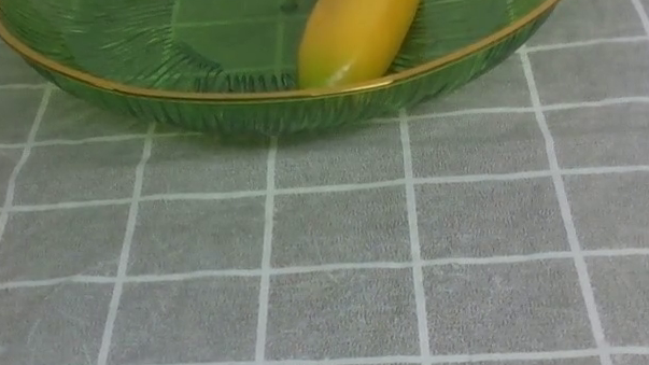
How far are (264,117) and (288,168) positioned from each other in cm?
2.5

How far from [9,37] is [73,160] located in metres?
0.051

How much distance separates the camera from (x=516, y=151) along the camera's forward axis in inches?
13.85

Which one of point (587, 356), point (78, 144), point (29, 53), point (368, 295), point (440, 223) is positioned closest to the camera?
point (587, 356)

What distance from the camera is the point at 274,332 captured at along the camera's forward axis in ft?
0.965

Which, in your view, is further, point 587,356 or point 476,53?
point 476,53

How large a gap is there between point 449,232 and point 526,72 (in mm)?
95

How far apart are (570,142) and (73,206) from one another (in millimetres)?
178

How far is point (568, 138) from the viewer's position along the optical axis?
35.5 cm

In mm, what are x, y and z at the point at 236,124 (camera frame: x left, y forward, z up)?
(31, 347, 21)

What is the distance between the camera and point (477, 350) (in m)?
0.283

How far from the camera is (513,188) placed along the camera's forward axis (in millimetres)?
336

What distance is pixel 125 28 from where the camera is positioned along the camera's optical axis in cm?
44.2

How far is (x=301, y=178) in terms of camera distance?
351 mm

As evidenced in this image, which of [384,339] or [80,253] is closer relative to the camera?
[384,339]

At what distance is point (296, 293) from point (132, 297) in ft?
0.176

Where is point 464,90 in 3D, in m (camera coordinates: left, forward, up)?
(-0.053, 0.382, 0.034)

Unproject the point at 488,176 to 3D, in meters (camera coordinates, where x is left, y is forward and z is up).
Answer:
(-0.056, 0.343, 0.002)

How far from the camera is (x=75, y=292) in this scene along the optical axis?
0.315m

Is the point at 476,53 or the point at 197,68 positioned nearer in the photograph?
the point at 476,53

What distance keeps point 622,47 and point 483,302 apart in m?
0.147

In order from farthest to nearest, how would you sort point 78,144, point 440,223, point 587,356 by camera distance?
point 78,144 > point 440,223 > point 587,356

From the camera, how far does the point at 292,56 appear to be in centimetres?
41.1
